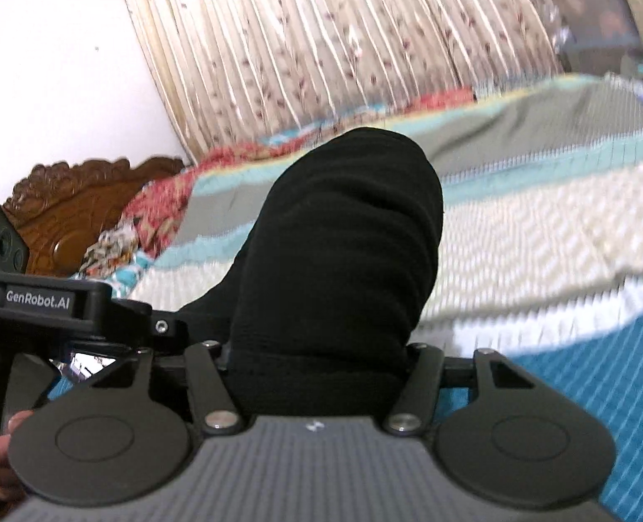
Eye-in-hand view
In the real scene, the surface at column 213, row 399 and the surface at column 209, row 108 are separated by 1655 millimetres, point to point.
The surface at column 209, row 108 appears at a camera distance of 1390 millimetres.
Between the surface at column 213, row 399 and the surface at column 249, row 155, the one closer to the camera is the surface at column 213, row 399.
